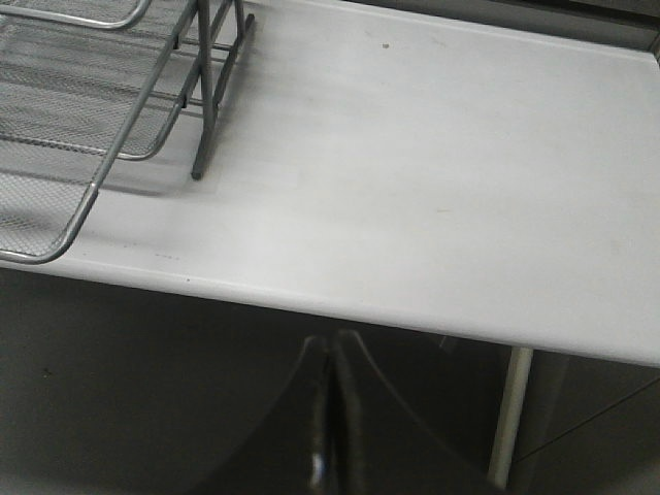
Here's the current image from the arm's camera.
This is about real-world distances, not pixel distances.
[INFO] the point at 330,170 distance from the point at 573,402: 55.5 cm
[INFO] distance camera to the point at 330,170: 52.1 cm
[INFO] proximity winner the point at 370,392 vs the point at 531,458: the point at 370,392
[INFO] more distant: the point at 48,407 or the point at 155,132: the point at 48,407
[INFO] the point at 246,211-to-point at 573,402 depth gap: 30.2 cm
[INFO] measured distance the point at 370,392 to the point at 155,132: 42.9 cm
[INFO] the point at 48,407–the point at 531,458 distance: 95.6 cm
